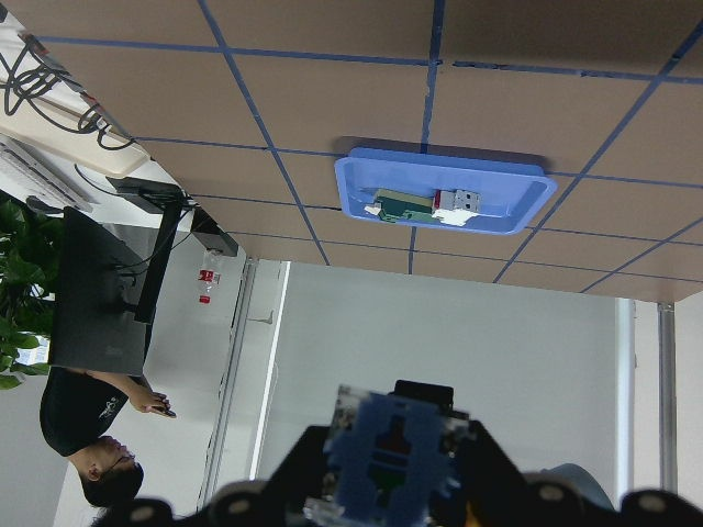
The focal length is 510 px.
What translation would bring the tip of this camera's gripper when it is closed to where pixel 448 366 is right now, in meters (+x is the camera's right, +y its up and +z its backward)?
(0.402, -0.390, -2.070)

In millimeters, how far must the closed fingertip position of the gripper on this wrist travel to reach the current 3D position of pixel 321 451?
43

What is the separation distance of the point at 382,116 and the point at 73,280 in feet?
2.403

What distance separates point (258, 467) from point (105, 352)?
1365mm

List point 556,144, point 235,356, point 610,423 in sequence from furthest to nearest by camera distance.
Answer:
point 610,423, point 235,356, point 556,144

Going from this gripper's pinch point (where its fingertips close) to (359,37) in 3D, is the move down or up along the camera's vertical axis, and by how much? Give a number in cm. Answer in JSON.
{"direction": "up", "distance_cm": 29.5}

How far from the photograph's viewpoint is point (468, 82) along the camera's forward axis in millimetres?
587

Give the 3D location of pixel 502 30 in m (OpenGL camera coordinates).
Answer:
(0.146, 0.229, -0.500)

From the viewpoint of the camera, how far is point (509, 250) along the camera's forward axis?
1.147 meters

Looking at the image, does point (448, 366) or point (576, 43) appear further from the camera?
point (448, 366)

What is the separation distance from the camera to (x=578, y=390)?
6.923 feet

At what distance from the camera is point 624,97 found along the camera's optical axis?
576 mm

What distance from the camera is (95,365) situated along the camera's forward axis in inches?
44.01

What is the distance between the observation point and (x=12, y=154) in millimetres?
1095

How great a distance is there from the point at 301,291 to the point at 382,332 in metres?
0.442

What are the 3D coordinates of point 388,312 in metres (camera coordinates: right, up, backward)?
(0.157, -0.223, -2.333)

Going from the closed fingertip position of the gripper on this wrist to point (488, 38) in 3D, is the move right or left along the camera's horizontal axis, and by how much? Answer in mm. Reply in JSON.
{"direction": "right", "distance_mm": 124}

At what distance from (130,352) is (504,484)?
134.3 cm

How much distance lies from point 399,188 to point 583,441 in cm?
168.6

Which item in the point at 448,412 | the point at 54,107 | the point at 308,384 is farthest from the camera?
the point at 308,384

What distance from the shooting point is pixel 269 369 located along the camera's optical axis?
2412mm

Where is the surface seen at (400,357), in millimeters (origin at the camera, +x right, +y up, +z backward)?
(207, -419, -2280)

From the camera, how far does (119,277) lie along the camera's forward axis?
48.40 inches

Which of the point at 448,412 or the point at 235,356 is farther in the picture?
the point at 235,356

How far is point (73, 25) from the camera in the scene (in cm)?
57.7

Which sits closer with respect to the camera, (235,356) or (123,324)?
(123,324)

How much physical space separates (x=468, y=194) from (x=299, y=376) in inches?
66.51
